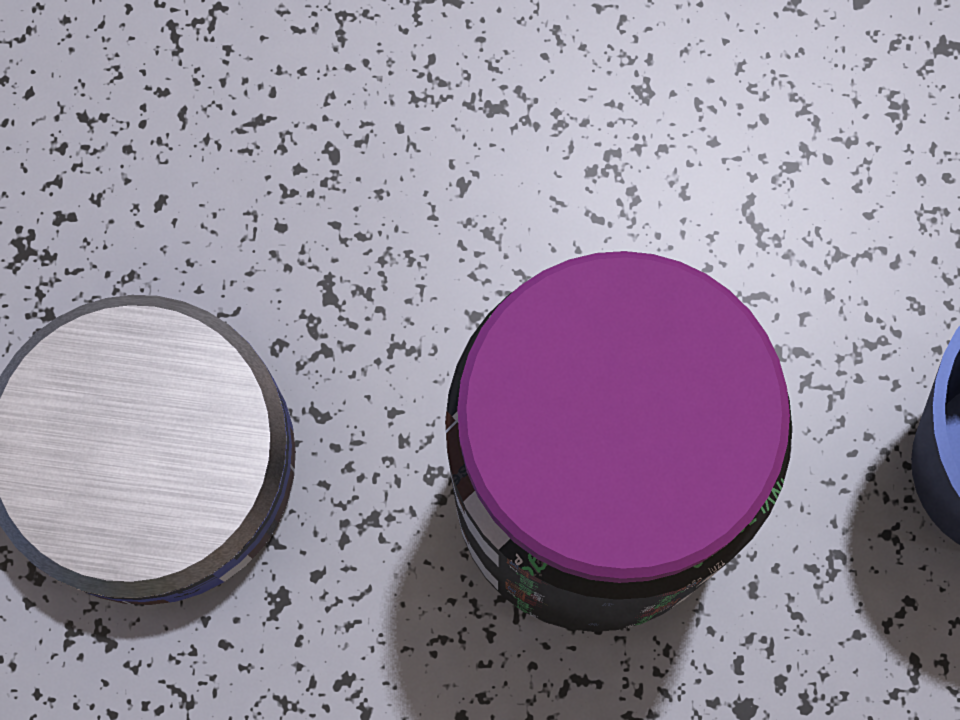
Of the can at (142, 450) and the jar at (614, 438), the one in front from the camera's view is the jar.
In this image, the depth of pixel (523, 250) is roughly 0.598 m.
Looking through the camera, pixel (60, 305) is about 0.595 m away.
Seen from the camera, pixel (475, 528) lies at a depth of 0.471 m.
